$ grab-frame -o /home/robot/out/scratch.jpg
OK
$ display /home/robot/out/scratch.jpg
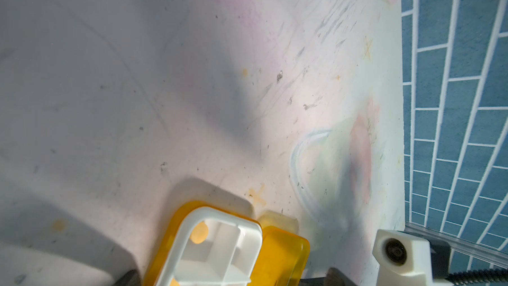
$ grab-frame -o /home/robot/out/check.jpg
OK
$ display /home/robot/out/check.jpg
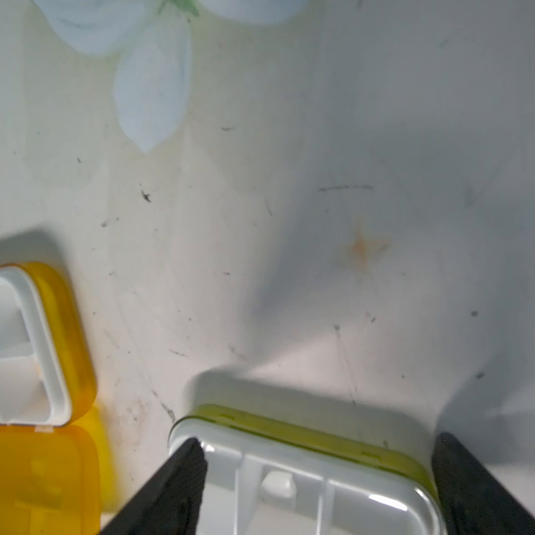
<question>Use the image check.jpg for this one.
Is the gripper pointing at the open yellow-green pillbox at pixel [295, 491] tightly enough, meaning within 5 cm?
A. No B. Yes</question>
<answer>B.</answer>
